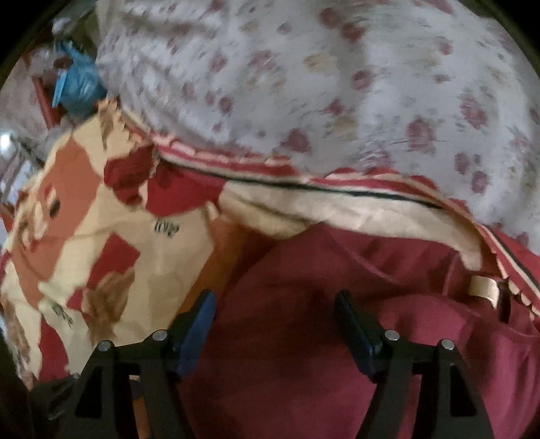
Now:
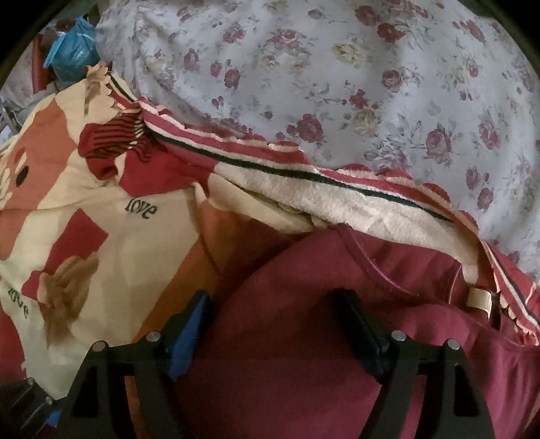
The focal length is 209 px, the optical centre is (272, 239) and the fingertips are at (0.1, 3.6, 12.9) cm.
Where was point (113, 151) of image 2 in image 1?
[136, 180]
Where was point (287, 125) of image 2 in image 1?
[278, 141]
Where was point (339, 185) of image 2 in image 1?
[326, 190]
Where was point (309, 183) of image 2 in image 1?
[301, 192]
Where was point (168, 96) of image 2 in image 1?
[176, 125]
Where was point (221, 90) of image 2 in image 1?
[218, 117]
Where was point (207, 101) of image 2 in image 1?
[208, 128]
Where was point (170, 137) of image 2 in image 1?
[183, 164]
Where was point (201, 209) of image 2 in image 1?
[214, 224]
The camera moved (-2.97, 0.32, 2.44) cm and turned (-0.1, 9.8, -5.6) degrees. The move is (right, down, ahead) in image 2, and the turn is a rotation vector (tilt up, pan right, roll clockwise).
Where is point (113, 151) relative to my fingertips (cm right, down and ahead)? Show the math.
In image 1: (136, 180)
Lens distortion: too large to triangulate
Estimated depth ~ 17.3 cm
Right of the camera ~ -18.4 cm
Down from the camera ~ -10.2 cm
From the fingertips = (right, down, depth) - fingertips = (-18.4, -10.2, 17.3) - (0.1, 3.6, 12.9) = (-18.5, -13.8, 4.4) cm
Would the fingertips close on that exact spot? no
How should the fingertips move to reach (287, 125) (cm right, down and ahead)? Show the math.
In image 1: (278, 141)
Lens distortion: large, but it mostly cancels out here
Corrected for the turn = (278, 141) rotated by (0.1, -9.8, 5.6) degrees = (252, 139)
Parallax in x = 252 - 287 = -35 px
Pixels from centre = 252 - 272 = -20 px
Depth = (focal length * move right - pixels from centre * move ahead) / parallax = (209 * (-2.97) - (-20) * 2.44) / (-35) = (-620.73 - (-48.8)) / (-35) = -571.93 / (-35) = 16.3 cm
Right of the camera ~ 1.3 cm
Down from the camera ~ -10.0 cm
From the fingertips = (right, down, depth) - fingertips = (1.3, -10.0, 16.3) - (0.1, 3.6, 12.9) = (1.2, -13.6, 3.4) cm
Would the fingertips close on that exact spot? no
